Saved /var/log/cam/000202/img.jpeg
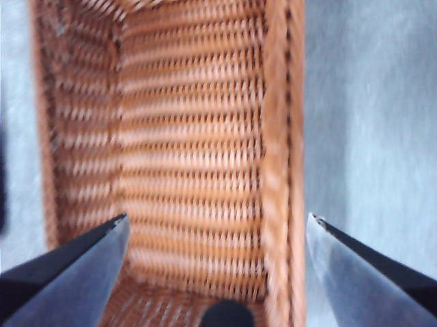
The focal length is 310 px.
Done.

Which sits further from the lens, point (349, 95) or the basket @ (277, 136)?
point (349, 95)
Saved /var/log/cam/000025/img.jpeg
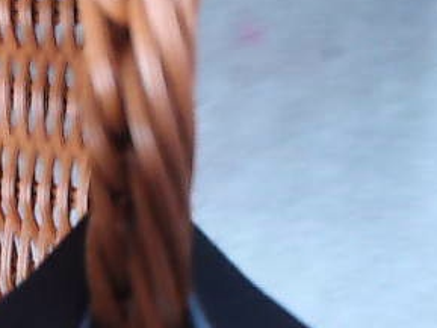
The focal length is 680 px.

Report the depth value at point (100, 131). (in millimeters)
86 mm or so.
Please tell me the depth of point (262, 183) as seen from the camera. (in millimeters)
Roughly 325 mm.
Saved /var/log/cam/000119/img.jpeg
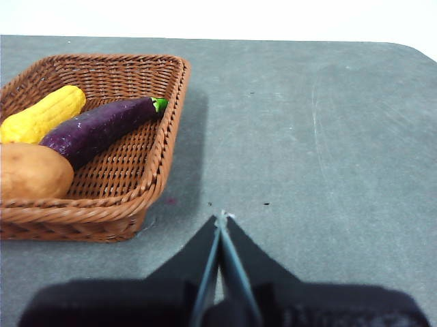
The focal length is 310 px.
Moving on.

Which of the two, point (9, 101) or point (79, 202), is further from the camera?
Point (9, 101) is farther.
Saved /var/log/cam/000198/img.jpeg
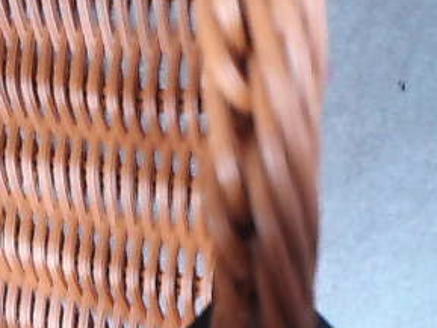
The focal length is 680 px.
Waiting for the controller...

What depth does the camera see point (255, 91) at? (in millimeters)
It's roughly 85 mm from the lens.
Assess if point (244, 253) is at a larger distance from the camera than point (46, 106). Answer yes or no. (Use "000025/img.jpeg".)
Yes
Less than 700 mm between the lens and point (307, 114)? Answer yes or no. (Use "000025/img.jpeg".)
Yes
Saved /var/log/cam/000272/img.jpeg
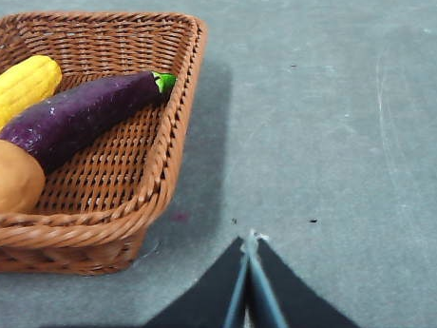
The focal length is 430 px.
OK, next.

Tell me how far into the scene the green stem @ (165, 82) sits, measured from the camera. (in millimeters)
Estimated at 373 mm.
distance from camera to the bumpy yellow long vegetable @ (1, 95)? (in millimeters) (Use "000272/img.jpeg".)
312 mm.
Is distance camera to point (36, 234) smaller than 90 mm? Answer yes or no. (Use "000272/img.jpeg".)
No
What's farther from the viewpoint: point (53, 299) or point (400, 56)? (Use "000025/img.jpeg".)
I think point (400, 56).
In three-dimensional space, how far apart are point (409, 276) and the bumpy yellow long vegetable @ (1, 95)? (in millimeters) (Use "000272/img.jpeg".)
Straight line: 293 mm.
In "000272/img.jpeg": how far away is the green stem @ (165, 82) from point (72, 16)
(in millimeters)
Around 112 mm.
